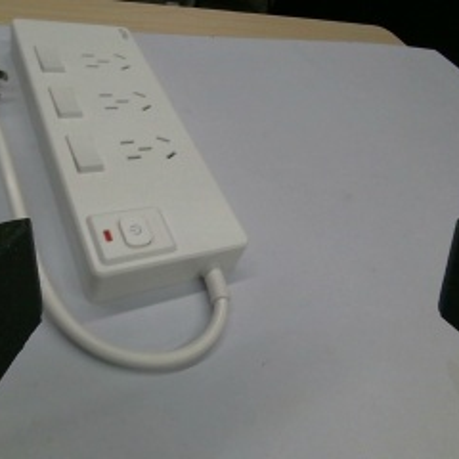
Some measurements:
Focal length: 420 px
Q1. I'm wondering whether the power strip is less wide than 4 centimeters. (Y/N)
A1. N

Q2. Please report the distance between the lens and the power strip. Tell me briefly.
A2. About 20.6 centimeters from the camera.

